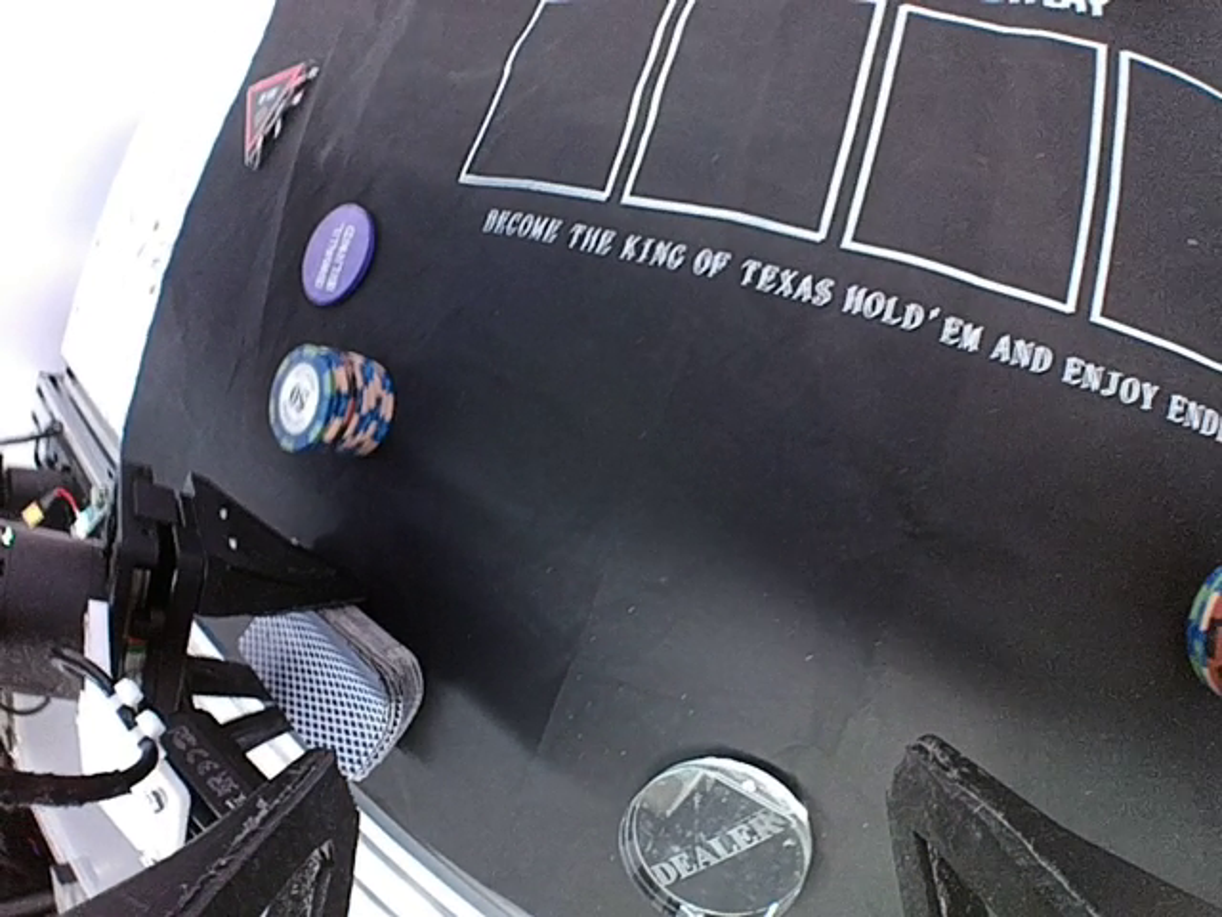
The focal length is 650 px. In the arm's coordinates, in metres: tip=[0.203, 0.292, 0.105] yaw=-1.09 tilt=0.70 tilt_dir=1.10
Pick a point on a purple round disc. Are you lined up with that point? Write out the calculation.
Purple round disc: at (337, 258)
Where the gripper would land if lowered straight down: (768, 668)
Gap right in the image ≈ -0.181 m
Gap up in the image ≈ 0.165 m
Image right, in the arm's axes = (cos(yaw), sin(yaw)) = (cos(-1.09), sin(-1.09)) = (0.462, -0.887)
Image up, in the arm's axes = (-sin(yaw), cos(yaw)) = (0.887, 0.462)
Move = gap right * image right + gap up * image up = -0.181 * (0.462, -0.887) + 0.165 * (0.887, 0.462) = (0.063, 0.237) m
New position = tip + move = (0.203, 0.292) + (0.063, 0.237) = (0.266, 0.529) m
Length of the move = sqrt(0.063^2 + 0.237^2) = 0.245 m
Lined up (within 0.02 m)? 0.245 >= 0.02, so no
